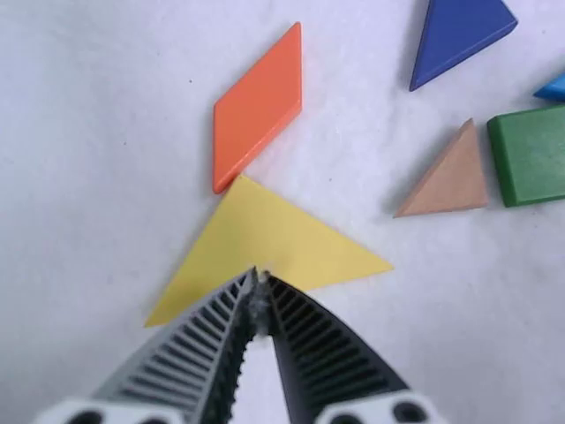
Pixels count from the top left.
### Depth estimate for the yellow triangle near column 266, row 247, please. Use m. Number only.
0.145

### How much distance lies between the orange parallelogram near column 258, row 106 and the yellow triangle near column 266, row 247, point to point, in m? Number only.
0.053

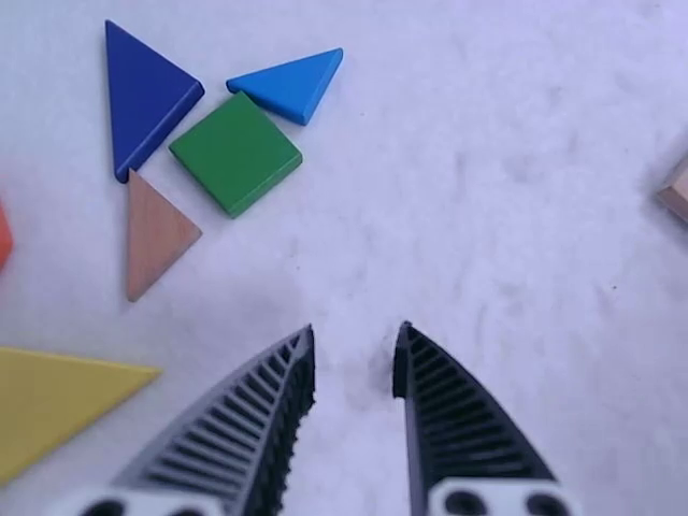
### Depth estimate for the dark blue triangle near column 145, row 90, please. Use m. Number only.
0.189

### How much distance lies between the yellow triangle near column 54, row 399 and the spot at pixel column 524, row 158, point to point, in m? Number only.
0.191

